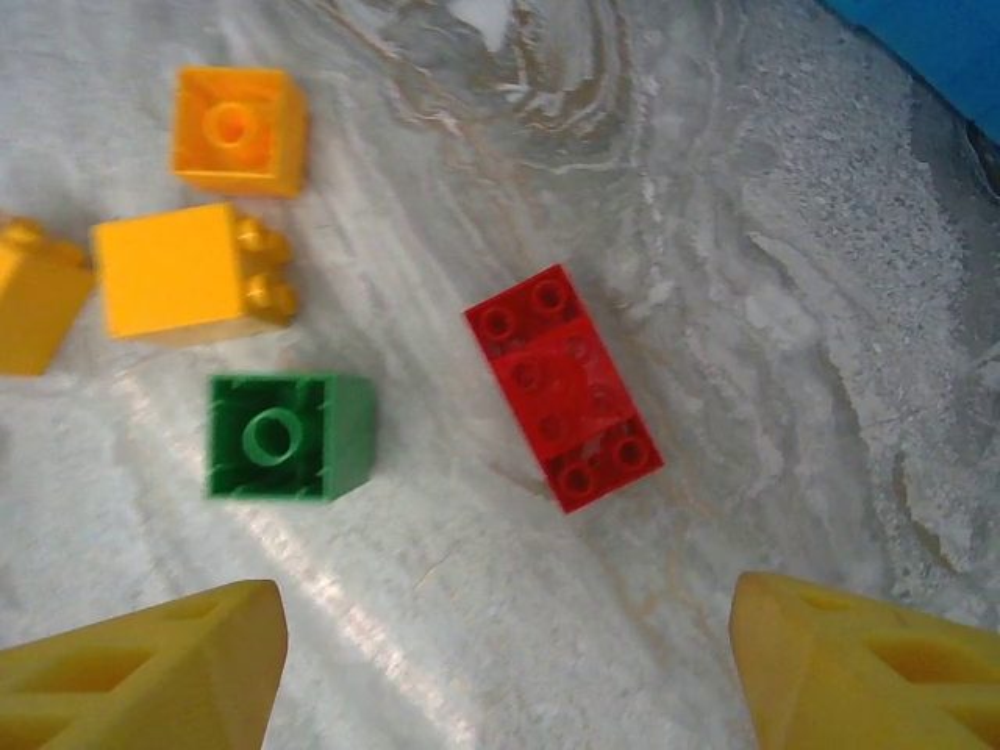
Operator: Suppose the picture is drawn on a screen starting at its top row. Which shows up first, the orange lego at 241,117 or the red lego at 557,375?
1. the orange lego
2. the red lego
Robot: 1
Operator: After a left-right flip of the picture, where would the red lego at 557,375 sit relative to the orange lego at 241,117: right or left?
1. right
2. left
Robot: 2
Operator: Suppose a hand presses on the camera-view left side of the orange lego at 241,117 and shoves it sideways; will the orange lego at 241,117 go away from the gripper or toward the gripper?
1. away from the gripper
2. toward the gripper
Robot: 2
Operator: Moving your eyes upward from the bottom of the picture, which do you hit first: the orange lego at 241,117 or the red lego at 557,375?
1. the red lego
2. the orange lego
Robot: 1
